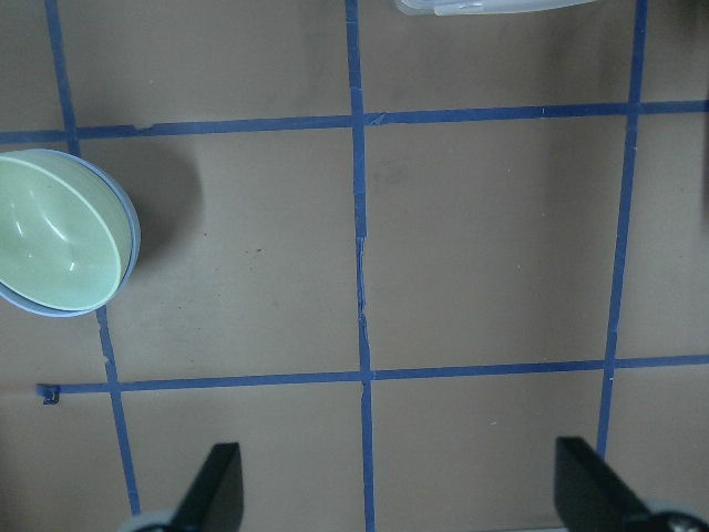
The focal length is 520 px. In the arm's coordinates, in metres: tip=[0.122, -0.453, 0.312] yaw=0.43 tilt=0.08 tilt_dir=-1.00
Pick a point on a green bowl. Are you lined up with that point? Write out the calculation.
Green bowl: pixel (64, 229)
Spot straight below the gripper: (366, 262)
Error right in the image ≈ -0.254 m
Error up in the image ≈ 0.039 m
Image right, in the arm's axes = (cos(yaw), sin(yaw)) = (cos(0.43), sin(0.43)) = (0.909, 0.417)
Image up, in the arm's axes = (-sin(yaw), cos(yaw)) = (-0.417, 0.909)
Move = error right × image right + error up × image up = -0.254 × (0.909, 0.417) + 0.039 × (-0.417, 0.909) = (-0.247, -0.070) m
Goal = tip + move = (0.122, -0.453) + (-0.247, -0.070) = (-0.125, -0.523) m
Length of the move = √((-0.247)² + (-0.070)²) = 0.257 m
Lined up (within 0.02 m)? 0.257 ≥ 0.02, so no
